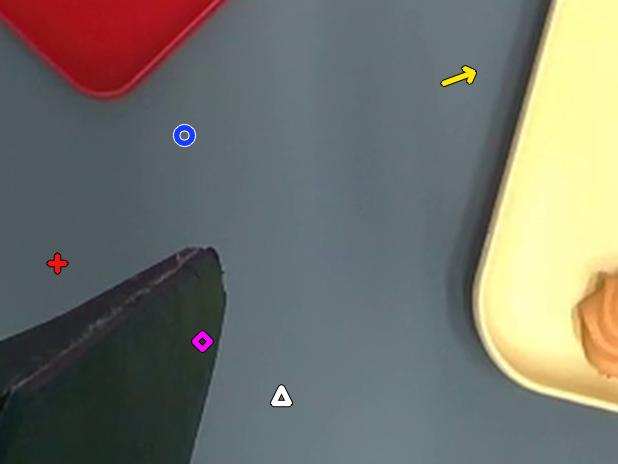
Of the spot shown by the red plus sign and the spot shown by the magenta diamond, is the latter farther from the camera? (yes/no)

no

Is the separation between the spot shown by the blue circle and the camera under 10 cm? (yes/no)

no

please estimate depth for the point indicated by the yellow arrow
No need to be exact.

32 cm.

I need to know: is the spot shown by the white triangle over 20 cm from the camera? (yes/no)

yes

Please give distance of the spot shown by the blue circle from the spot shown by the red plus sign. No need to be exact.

About 6 cm apart.

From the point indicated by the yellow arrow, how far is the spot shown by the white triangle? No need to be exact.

Looks like 14 cm.

